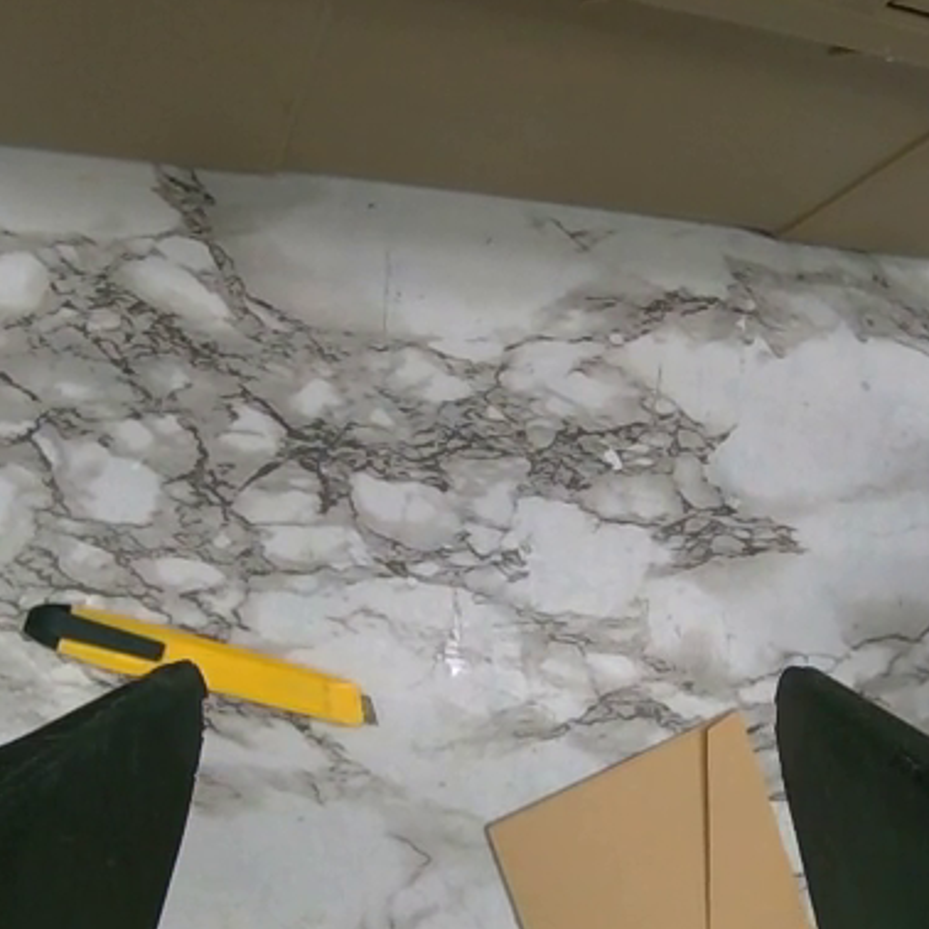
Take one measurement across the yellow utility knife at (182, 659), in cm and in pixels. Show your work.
Real size: about 10.8 cm
Opposite edges: (25, 620), (373, 707)
Size in pixels = sqrt((373 - 25)^2 + (707 - 620)^2) = 359 px
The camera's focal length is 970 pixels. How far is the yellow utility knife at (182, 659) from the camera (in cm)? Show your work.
Depth = focal length * real size / size in pixels = 970 * 10.8 / 359 = 29.2 cm
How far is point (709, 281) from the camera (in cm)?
39.2
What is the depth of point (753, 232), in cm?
40.3
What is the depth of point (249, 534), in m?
0.312
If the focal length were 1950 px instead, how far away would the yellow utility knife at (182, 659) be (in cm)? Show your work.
Depth = focal length * real size / size in pixels = 1950 * 10.8 / 359 = 58.7 cm
